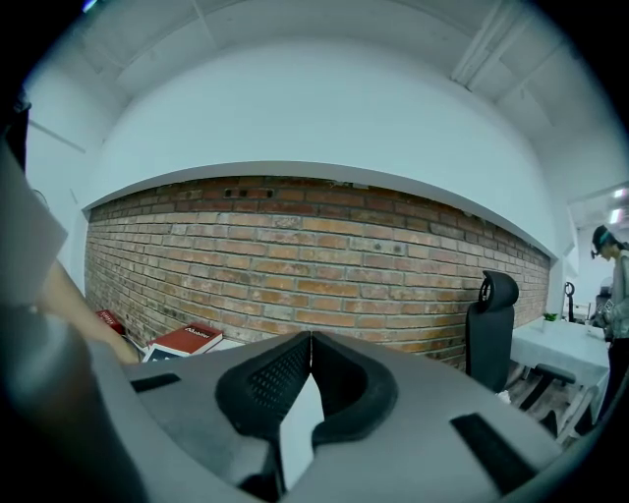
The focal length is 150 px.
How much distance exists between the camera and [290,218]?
1.792ft

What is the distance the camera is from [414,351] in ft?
1.645

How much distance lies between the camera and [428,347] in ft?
1.644

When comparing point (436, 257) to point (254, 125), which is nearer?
point (254, 125)

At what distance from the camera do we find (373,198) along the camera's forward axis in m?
0.547

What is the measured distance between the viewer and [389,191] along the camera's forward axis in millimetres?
548

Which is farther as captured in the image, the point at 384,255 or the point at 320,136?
the point at 384,255

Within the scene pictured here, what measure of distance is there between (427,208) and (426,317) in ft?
1.531

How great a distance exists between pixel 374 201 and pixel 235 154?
1.792 ft

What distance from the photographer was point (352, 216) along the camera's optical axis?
544 mm

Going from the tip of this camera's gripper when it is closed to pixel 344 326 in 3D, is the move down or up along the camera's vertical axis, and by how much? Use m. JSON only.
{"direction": "down", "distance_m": 0.219}

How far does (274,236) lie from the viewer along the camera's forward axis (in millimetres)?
542

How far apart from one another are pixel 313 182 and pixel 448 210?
0.634 m

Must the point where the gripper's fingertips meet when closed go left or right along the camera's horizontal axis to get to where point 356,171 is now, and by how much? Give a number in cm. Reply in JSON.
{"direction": "right", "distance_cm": 14.0}

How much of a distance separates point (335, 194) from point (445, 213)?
520 mm

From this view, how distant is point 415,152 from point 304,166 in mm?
411

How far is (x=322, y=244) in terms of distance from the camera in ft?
1.768

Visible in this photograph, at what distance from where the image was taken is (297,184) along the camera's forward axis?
55.4 cm

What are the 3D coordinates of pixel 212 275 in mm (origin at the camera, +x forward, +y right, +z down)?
(532, -418, 89)

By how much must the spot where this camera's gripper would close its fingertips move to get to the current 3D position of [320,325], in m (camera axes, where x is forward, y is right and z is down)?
(0.410, 0.027, 0.213)

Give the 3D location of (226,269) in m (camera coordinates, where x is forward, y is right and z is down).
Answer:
(0.534, -0.351, 0.063)

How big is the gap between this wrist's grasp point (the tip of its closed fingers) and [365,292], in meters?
0.468

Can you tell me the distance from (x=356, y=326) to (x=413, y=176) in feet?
1.878

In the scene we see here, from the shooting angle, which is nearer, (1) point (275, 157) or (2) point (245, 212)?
(1) point (275, 157)

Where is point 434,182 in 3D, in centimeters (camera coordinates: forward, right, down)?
(41.2, 42.2, -25.3)
